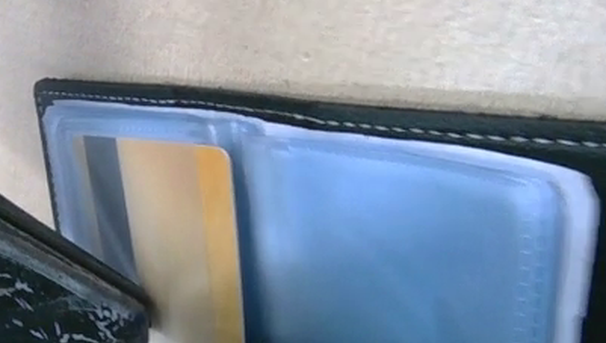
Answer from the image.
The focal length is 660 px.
Which one is deeper in the image, the point at 547,206 or the point at 189,0?
Answer:
the point at 189,0
is the point at 549,165 more distant from the lens than the point at 8,21
Yes or no?
Answer:
no
The point at 432,64 closer than 2 in to the lens? Yes or no?
Answer:
no
Along the viewing direction, how far away is the point at 271,12, in inches?
Answer:
5 in
